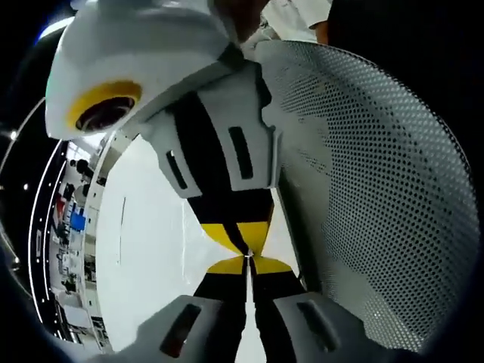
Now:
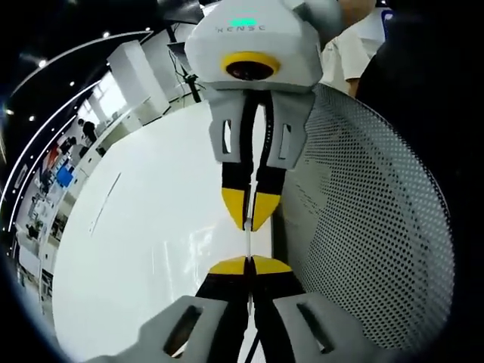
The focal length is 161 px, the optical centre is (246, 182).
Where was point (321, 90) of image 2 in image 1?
[284, 48]
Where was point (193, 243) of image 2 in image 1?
[211, 244]
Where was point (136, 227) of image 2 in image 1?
[156, 245]
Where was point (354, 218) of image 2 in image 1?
[365, 183]
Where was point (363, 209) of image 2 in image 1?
[373, 173]
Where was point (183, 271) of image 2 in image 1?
hidden
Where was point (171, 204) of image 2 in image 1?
[180, 212]
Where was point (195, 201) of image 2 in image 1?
hidden
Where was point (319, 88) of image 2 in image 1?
[285, 46]
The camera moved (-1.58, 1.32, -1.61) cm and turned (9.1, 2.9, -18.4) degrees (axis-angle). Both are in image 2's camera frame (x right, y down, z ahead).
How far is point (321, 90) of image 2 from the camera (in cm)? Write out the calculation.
Same point in image 1: (284, 48)
Lens distortion: too large to triangulate
Estimated depth ≈ 15.4 cm
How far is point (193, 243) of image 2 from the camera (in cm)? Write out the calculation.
Same point in image 1: (211, 244)
Lens distortion: too large to triangulate
Estimated depth ≈ 23.8 cm
